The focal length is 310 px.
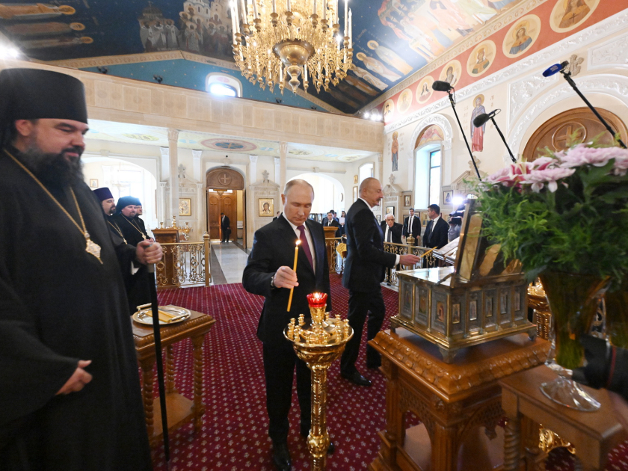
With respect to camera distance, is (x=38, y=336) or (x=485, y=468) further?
(x=485, y=468)

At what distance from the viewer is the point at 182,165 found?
14.3 metres

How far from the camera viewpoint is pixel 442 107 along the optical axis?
32.7ft

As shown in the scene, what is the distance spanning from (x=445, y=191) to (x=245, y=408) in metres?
9.23

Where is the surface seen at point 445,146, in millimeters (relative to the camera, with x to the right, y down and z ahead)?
(4298, -2912, 9884)

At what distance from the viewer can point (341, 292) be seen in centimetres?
622

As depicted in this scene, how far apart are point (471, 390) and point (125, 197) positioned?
4.18 metres

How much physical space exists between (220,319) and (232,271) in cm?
427

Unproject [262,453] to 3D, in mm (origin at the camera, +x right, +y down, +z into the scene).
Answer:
(-343, 1464, 2101)

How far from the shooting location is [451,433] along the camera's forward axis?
52.9 inches

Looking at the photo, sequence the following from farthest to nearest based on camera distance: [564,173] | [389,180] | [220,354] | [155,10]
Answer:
[389,180] > [155,10] > [220,354] > [564,173]

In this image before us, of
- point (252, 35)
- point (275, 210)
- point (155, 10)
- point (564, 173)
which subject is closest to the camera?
point (564, 173)

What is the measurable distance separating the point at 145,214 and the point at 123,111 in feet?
23.2

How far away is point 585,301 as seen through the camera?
3.19 ft

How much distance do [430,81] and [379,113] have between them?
318cm

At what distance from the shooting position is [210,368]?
336 centimetres

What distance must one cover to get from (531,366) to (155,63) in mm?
15152

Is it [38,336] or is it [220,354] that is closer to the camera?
[38,336]

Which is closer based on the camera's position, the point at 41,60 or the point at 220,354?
the point at 220,354

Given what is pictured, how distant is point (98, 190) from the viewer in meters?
3.69

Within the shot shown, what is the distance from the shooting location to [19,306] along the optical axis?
1.06 meters

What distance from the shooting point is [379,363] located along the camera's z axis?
320 centimetres

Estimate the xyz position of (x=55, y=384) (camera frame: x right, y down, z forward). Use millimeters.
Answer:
(-833, 483, 1048)
